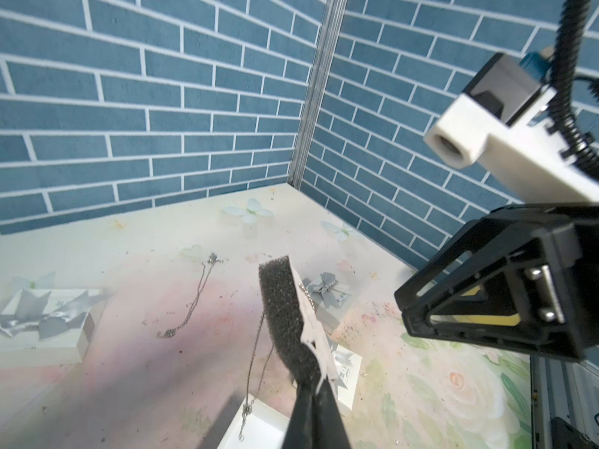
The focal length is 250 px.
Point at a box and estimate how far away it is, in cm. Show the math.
Pixel: (39, 334)
Edges: (34, 289), (40, 365)
Apparent span = sqrt((40 - 34)^2 + (365 - 289)^2) = 76 px
True span ≈ 8.0 cm
Distance = focal length * true span / apparent span = 250 * 8.0 / 76 = 26.3 cm
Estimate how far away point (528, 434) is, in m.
0.358
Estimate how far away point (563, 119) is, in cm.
11.2
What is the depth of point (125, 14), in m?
0.354
